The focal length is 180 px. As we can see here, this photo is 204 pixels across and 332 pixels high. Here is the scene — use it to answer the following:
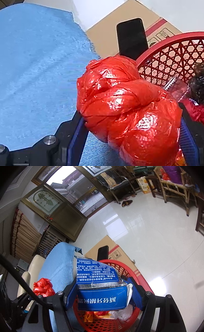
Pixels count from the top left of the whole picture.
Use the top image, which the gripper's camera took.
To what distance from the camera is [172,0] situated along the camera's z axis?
967 mm

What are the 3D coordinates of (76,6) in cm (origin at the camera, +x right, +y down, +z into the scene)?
(-22.4, -61.0, 133.7)

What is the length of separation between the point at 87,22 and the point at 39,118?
3.535ft

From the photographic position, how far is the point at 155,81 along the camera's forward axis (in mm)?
303

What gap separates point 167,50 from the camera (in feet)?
0.914

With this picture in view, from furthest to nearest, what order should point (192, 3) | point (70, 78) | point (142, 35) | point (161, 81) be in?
point (192, 3)
point (142, 35)
point (161, 81)
point (70, 78)

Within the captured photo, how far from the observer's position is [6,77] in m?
0.308

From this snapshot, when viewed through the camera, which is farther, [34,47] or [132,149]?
[34,47]

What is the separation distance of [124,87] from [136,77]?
18 mm

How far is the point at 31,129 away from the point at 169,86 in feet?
0.800

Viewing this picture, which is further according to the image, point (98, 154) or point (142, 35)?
point (142, 35)

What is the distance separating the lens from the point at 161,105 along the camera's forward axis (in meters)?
0.093

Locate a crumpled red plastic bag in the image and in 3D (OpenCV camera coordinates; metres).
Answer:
(130, 111), at (0.014, 0.015, 0.090)

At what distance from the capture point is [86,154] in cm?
18.8

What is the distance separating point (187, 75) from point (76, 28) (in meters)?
0.225

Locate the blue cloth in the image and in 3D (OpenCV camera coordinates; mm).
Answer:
[14,70], at (-164, -18, 304)

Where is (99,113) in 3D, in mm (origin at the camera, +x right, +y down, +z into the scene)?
(-1, 16, 91)

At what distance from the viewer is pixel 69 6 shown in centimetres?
137.2

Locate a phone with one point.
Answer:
(131, 37)

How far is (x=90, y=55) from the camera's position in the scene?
0.249 meters
